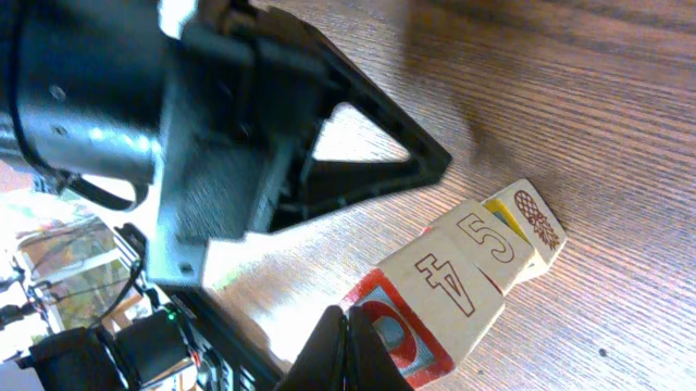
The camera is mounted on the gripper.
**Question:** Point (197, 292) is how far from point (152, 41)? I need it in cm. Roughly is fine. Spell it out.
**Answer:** Thirty-nine centimetres

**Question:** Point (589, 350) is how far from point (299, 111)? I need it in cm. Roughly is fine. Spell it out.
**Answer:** Sixteen centimetres

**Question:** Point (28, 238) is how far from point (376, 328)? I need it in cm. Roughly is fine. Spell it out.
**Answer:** Two hundred forty-four centimetres

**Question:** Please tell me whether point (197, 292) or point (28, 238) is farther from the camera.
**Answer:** Point (28, 238)

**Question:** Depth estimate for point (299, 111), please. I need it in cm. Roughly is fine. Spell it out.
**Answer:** Eight centimetres

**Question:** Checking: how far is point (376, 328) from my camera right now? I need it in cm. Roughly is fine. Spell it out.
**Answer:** Nine centimetres

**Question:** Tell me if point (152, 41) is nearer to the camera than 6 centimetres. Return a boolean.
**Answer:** False

